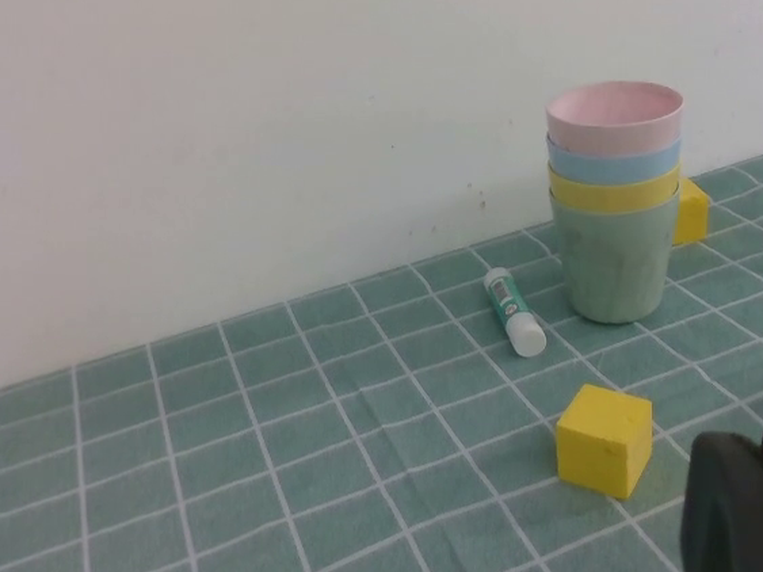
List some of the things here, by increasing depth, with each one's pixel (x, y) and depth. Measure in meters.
yellow cube: [603, 438]; 0.395 m
stacked plastic cups: [614, 147]; 0.467 m
blue cup: [571, 166]; 0.486 m
green white tube: [527, 339]; 0.519 m
yellow cube: [691, 222]; 0.608 m

